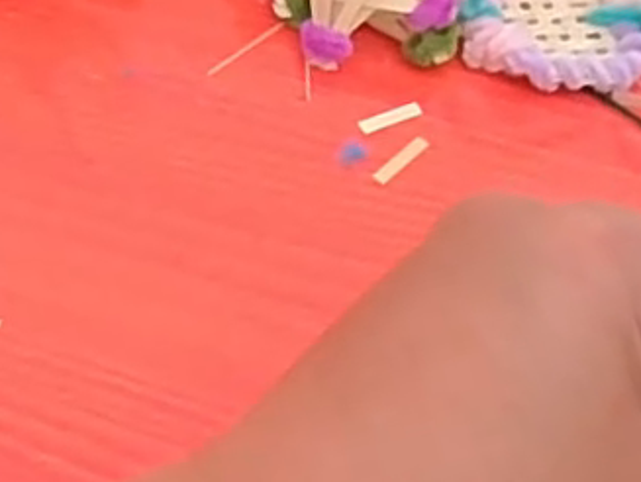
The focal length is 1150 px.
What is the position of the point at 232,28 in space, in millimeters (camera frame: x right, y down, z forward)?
(-32, -77, 413)

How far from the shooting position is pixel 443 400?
194 millimetres

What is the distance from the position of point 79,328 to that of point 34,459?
0.135ft

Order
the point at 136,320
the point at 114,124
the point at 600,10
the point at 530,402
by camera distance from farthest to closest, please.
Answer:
the point at 600,10, the point at 114,124, the point at 136,320, the point at 530,402

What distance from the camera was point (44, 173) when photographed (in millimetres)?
351

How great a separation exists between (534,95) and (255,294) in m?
0.130

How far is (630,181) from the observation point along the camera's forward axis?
0.389 metres

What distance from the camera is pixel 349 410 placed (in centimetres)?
19.6

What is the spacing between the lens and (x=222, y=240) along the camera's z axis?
346 millimetres

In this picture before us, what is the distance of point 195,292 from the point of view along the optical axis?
0.334 m

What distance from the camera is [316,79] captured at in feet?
1.290

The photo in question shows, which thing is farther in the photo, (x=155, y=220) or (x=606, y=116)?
(x=606, y=116)

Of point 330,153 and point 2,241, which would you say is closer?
point 2,241

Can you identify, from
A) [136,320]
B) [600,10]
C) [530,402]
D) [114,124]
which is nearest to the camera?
[530,402]

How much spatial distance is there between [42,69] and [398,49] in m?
0.124

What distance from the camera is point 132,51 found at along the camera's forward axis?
0.390 meters

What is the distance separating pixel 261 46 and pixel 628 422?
0.743 feet

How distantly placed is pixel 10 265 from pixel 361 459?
6.70 inches

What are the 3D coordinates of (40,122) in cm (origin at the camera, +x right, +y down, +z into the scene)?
(-9.0, -3.8, 36.4)

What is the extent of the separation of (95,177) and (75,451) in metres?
0.093

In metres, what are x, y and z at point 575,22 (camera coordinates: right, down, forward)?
(0.092, -0.079, 0.422)

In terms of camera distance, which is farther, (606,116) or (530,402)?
(606,116)

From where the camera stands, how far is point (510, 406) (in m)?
0.194
